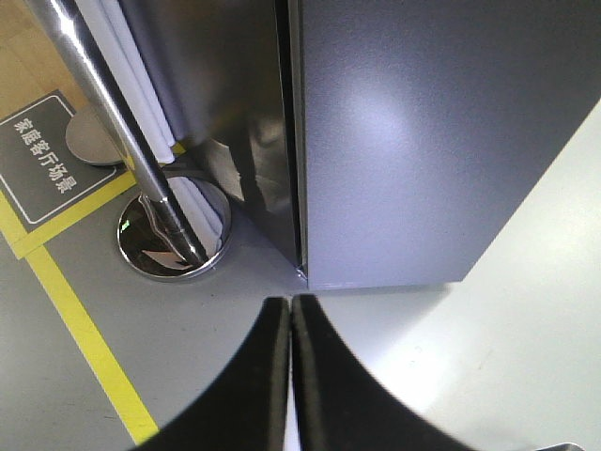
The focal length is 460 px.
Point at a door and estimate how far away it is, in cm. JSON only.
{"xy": [423, 142], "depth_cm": 60.7}
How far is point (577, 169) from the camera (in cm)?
123.1
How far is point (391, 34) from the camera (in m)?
0.469
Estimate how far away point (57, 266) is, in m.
1.220
